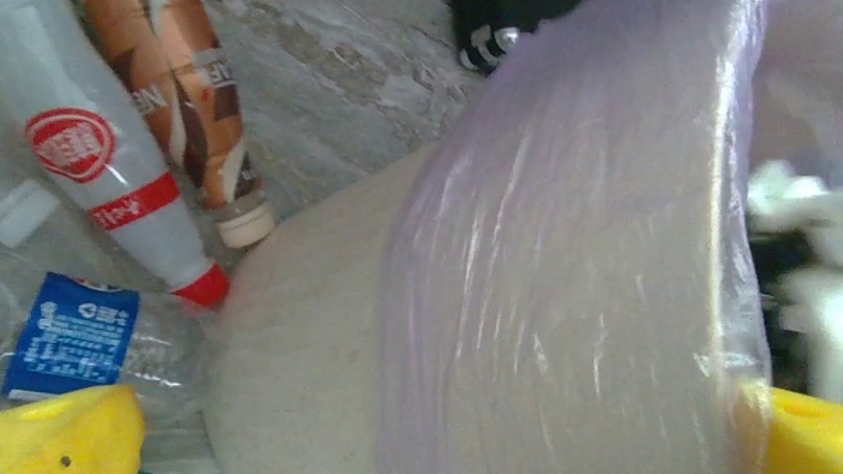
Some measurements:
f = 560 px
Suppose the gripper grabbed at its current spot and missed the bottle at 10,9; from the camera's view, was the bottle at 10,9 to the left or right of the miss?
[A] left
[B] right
[A] left
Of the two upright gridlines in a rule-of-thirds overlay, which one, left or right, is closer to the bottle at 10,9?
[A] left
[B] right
[A] left
